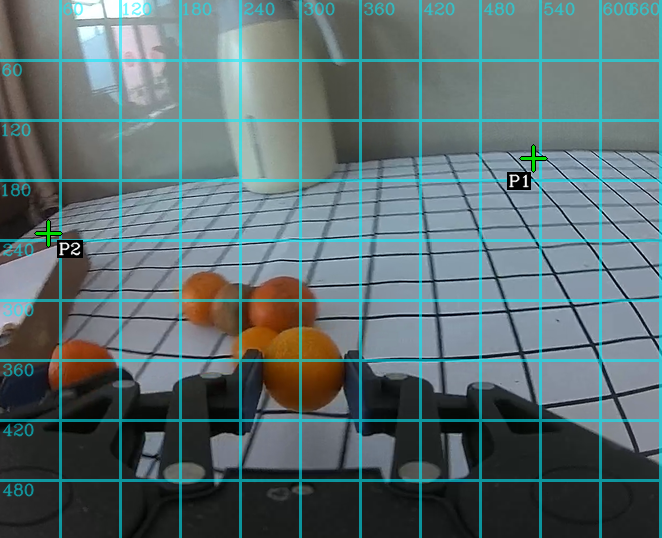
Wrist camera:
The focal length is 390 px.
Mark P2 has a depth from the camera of 54 centimetres.
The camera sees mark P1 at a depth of 49 centimetres.
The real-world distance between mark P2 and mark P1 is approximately 75 centimetres.
